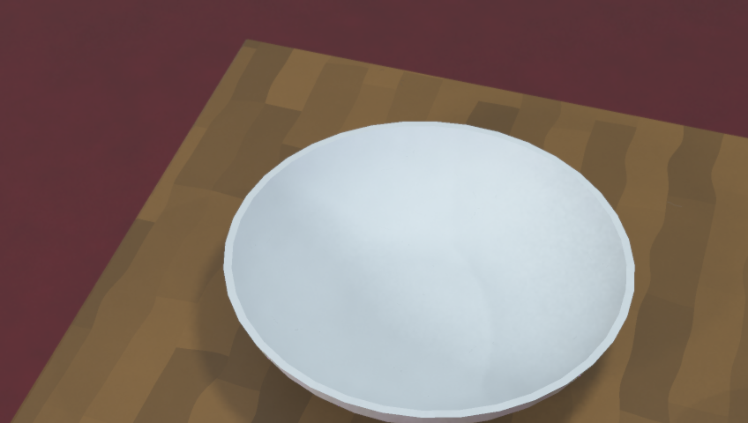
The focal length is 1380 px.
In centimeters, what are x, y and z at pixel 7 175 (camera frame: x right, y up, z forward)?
(-46.8, 4.6, 175.8)

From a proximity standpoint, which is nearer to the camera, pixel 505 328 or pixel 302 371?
pixel 302 371

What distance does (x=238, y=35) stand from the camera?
6.487 ft

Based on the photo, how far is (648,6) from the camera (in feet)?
6.699

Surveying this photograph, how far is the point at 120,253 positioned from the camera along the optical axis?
57.2 centimetres

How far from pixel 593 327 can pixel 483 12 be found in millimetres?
1548

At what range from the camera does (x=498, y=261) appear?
22.23 inches

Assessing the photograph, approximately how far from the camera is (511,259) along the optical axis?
563 mm

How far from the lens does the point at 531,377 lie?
0.513 m

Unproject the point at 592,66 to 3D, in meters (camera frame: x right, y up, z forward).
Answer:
(0.307, 0.204, 1.937)

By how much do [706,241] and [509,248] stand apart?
0.086 m

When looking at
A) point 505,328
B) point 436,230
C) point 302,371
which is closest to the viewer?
point 302,371

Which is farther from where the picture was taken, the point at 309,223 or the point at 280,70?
the point at 280,70

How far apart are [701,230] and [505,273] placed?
91 mm

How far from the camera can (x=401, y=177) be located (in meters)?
0.577

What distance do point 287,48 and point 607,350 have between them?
232 mm

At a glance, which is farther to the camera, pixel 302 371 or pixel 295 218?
pixel 295 218

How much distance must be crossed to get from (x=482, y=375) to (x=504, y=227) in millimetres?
74

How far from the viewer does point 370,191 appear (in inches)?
22.63

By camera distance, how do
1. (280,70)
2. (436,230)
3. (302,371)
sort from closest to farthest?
1. (302,371)
2. (436,230)
3. (280,70)

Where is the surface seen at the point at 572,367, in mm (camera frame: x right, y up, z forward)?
(72, -56, 496)

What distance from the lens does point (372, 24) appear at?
2.001m

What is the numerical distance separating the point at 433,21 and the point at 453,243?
1466 millimetres
